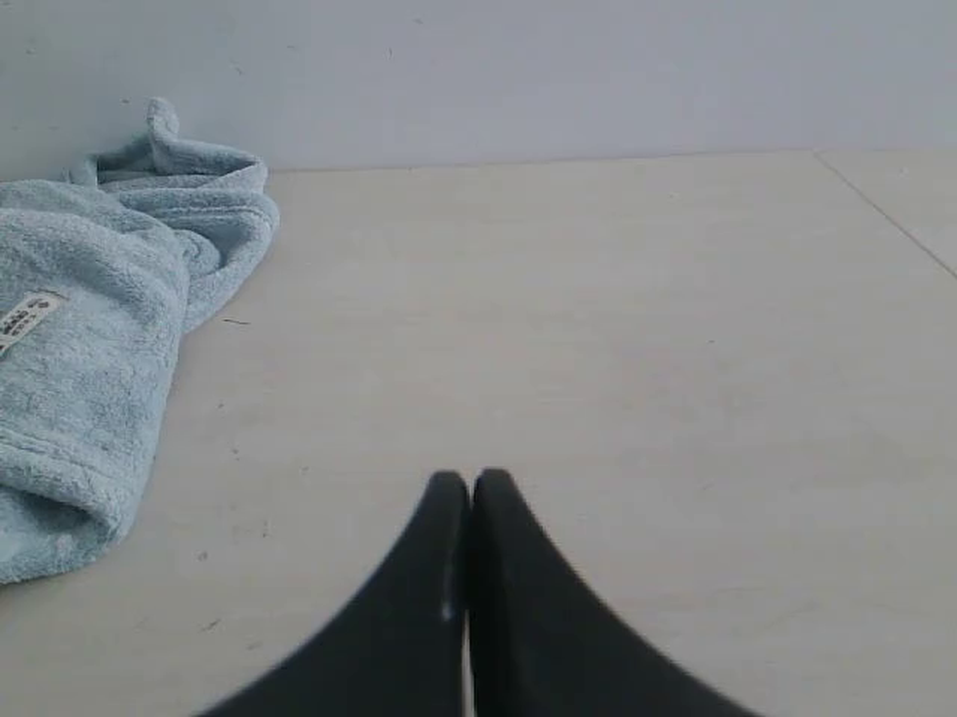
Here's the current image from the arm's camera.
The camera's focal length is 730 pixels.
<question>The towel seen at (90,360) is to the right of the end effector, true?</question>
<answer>no</answer>
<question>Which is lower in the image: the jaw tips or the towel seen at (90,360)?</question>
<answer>the jaw tips</answer>
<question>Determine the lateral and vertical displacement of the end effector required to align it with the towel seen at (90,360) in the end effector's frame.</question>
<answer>left by 19.3 centimeters, then down by 7.7 centimeters</answer>
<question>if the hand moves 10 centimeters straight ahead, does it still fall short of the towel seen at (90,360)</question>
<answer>yes</answer>
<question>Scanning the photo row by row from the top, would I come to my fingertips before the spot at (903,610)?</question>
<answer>yes</answer>
